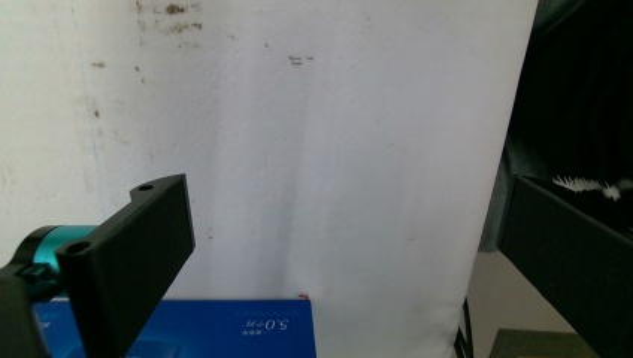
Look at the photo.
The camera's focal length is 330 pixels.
**Please estimate how far the blue box located at (223, 328) lies from pixel (9, 137). Report lengths in centimetres.**
Approx. 19.6 centimeters.

**So how far away from us is pixel (187, 35) in this picture in centimetres?**
Approx. 20.6 centimeters.

**Depth-wise, how much farther is pixel (533, 102) than pixel (302, 30) in centimetres?**
Approx. 10.6 centimeters.

